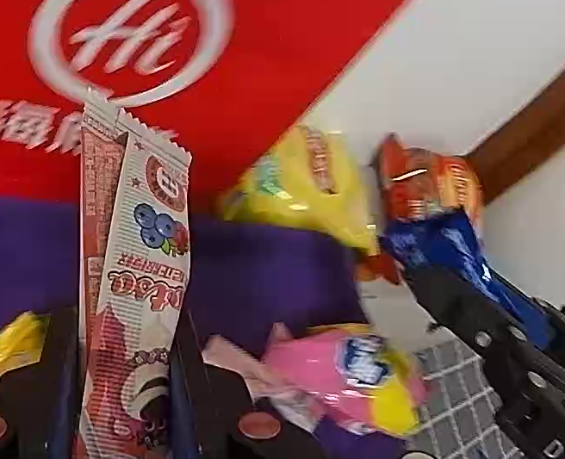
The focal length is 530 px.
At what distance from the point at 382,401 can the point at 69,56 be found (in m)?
0.256

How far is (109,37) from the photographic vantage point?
0.203 metres

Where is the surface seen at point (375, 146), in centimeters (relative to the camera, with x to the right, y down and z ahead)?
(10.8, -9.0, 59.2)

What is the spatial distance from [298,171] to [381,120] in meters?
0.167

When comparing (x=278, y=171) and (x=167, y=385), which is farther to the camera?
(x=278, y=171)

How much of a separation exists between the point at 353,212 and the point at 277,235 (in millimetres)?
109

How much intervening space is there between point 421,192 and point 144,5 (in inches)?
16.79

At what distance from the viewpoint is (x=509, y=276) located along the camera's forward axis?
693 millimetres

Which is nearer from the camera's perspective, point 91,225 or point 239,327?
point 91,225

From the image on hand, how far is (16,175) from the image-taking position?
0.253 metres

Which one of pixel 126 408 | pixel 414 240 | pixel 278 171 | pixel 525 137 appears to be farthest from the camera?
pixel 525 137

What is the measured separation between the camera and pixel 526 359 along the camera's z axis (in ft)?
0.543

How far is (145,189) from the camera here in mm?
115

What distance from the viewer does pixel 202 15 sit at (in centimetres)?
21.1

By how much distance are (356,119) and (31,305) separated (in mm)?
369

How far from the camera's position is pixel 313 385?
0.306m

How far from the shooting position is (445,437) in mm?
447

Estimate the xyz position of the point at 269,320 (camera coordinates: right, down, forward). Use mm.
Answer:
(-8, 64, 374)

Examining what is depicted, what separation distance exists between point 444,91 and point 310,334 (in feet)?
1.097

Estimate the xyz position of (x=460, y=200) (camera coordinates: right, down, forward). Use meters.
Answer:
(0.218, -0.031, 0.618)

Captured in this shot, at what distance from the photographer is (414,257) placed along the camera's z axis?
0.214 m

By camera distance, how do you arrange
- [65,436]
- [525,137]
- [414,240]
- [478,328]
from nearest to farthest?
[65,436] < [478,328] < [414,240] < [525,137]

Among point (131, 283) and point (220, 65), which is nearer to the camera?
point (131, 283)
